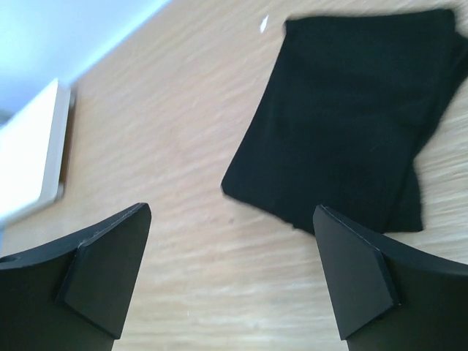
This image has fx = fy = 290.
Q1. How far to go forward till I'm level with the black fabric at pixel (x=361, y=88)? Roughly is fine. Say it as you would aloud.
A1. Fifteen centimetres.

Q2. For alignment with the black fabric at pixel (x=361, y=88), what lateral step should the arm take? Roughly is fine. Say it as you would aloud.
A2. Twelve centimetres right.

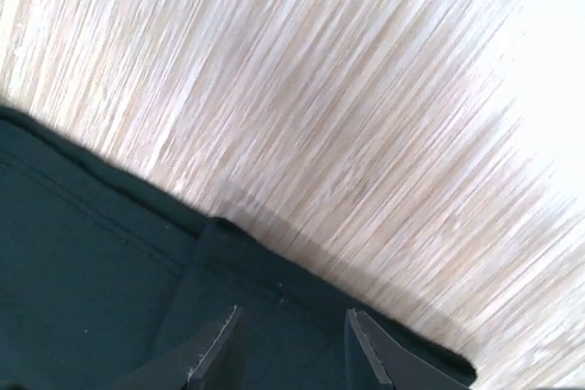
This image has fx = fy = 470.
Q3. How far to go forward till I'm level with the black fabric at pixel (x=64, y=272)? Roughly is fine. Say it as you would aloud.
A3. Five centimetres.

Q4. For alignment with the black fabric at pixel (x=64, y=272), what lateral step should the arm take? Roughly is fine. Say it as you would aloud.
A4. Eleven centimetres left.

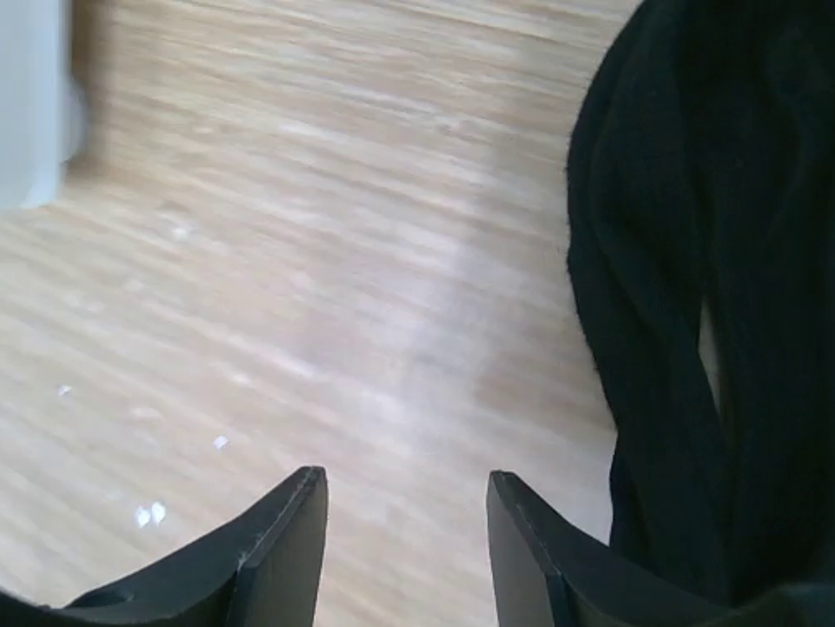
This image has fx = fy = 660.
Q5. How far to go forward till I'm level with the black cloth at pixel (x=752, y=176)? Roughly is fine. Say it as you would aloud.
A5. Four centimetres.

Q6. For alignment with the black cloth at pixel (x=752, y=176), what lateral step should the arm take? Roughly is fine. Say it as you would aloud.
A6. Seven centimetres right.

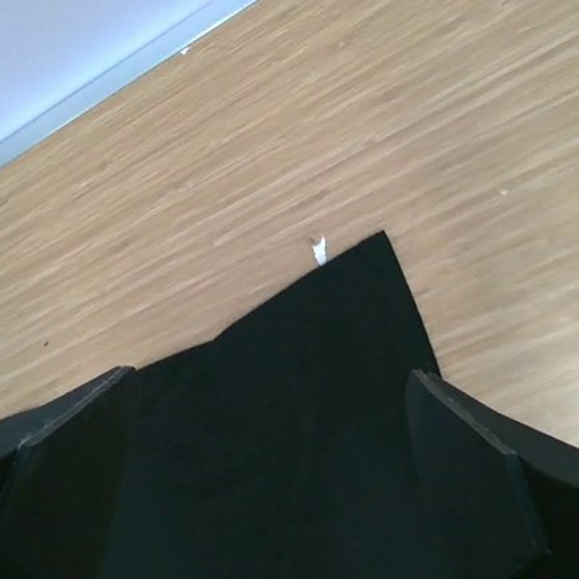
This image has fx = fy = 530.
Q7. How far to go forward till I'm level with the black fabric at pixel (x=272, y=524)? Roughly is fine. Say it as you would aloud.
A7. Three centimetres.

